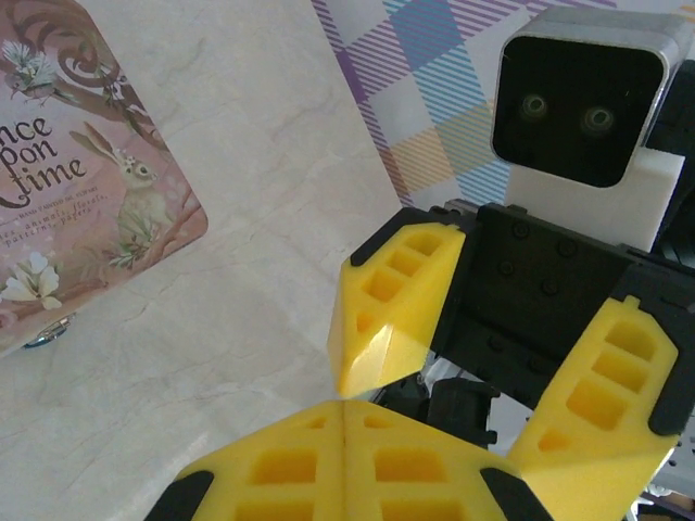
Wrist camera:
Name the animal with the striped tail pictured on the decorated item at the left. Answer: It's a rabbit, with no striped tail visible.
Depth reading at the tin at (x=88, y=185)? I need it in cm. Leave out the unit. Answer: 26.2
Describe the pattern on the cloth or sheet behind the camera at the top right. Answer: Multicoloured checks with diagonal stripes
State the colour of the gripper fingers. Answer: The gripper fingers are yellow with black parts.
